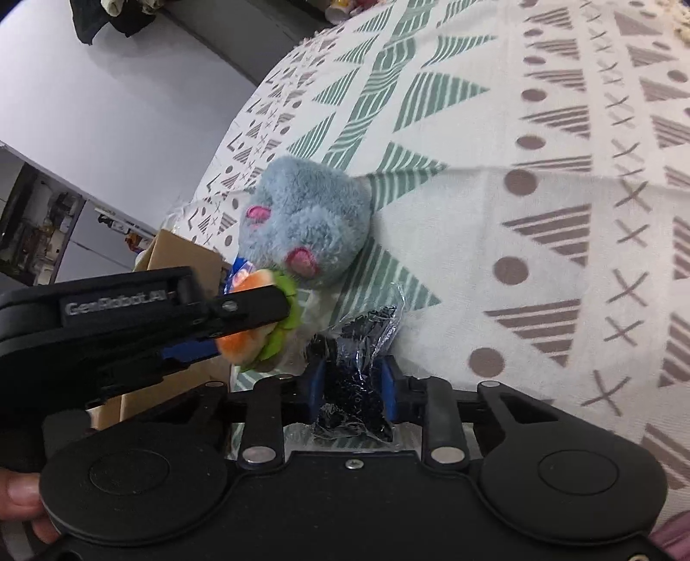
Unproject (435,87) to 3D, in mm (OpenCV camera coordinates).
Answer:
(65, -157, 217)

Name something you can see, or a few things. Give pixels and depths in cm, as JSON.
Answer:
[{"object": "patterned cloth", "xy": [518, 216], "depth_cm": 14.5}]

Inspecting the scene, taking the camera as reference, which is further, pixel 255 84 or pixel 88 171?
pixel 255 84

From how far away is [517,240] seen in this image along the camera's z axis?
0.144 metres

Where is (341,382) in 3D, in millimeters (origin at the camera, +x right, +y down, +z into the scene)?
(-5, 41, 130)

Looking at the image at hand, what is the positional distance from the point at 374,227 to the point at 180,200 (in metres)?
1.271

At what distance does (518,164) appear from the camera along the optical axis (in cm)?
15.6

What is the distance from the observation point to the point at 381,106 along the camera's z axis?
0.260m

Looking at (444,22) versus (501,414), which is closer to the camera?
(501,414)

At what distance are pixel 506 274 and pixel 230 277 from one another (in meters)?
0.234

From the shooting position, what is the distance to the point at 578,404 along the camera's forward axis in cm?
10.1

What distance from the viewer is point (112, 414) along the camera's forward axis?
0.866 feet

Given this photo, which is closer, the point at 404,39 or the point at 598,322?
the point at 598,322

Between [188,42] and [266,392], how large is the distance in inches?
69.21

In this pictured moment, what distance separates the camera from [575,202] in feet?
0.412

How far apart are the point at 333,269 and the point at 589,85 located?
21.4 cm

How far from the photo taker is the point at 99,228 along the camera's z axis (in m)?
1.864

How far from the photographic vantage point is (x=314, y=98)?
369mm
